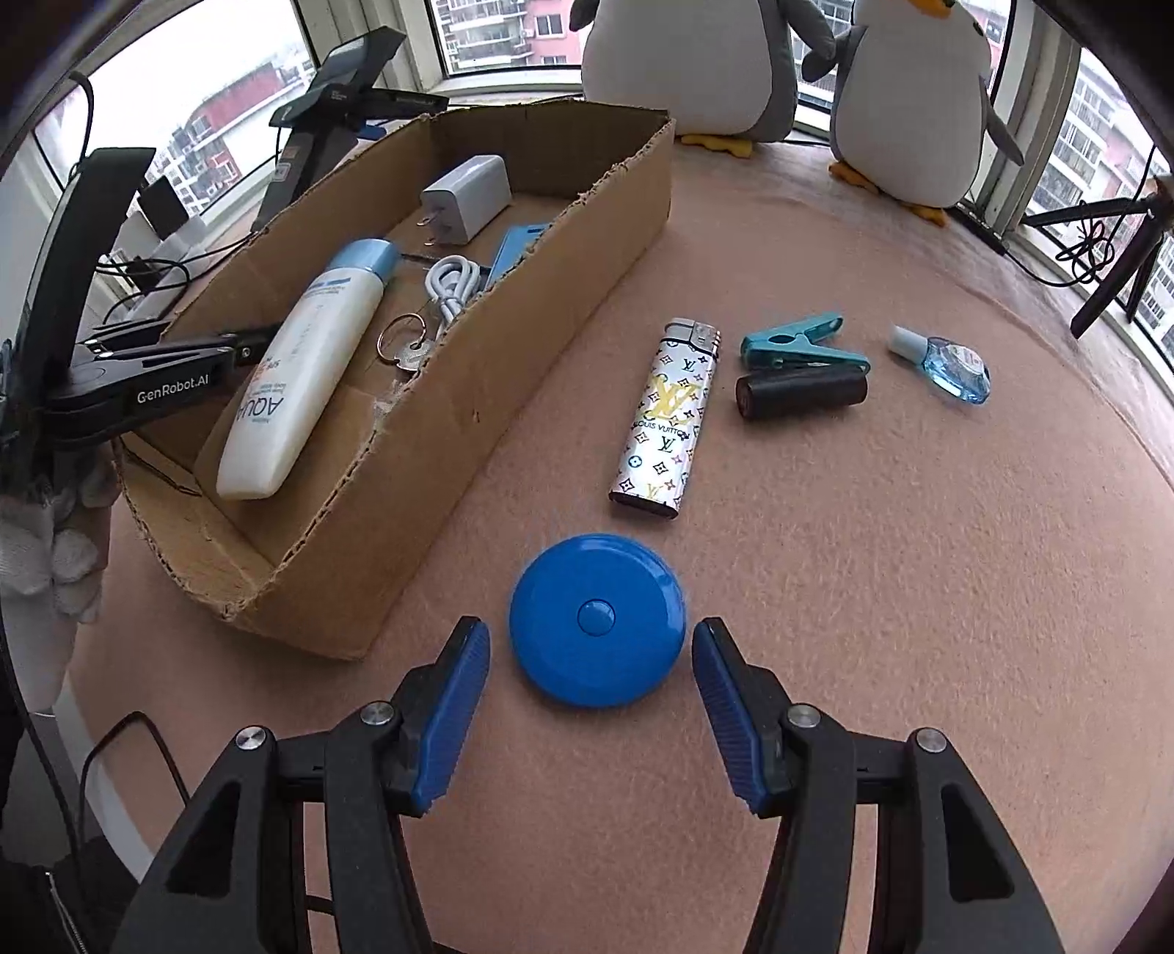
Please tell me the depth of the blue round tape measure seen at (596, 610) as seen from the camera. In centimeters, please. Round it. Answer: Approximately 12 centimeters.
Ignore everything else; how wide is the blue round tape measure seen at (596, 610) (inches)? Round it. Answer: Probably around 2 inches.
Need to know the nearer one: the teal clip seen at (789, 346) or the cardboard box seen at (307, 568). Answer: I'd say the cardboard box.
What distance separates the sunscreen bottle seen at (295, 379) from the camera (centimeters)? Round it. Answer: Roughly 14 centimeters.
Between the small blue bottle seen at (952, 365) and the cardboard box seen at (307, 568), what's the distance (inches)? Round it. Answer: roughly 10 inches
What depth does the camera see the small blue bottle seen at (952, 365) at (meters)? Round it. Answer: Somewhere near 0.15 meters.
